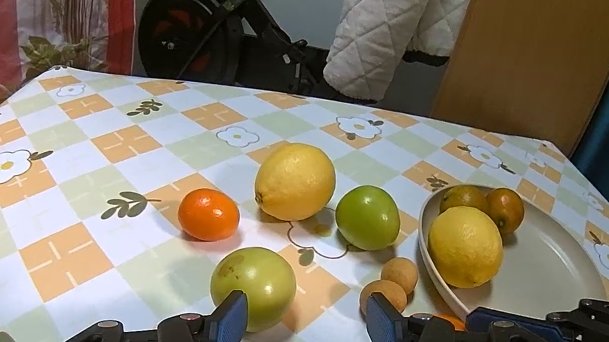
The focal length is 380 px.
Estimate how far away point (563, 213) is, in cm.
39.5
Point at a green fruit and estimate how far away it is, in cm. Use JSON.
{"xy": [368, 217], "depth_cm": 25.9}
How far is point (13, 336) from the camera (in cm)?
16.1
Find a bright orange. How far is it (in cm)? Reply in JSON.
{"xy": [206, 213], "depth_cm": 24.1}
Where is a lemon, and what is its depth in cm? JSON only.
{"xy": [465, 247], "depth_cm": 23.4}
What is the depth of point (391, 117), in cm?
49.5
